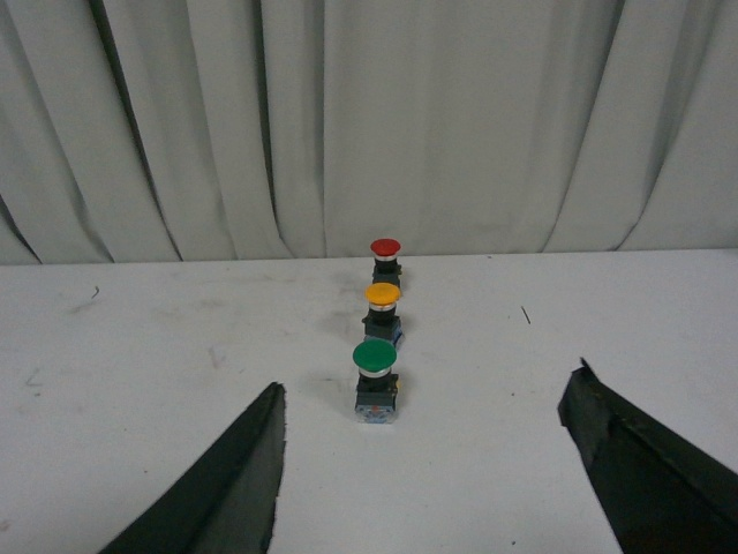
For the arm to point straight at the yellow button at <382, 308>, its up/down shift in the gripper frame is 195 mm down.
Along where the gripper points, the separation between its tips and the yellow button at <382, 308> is 327 mm.
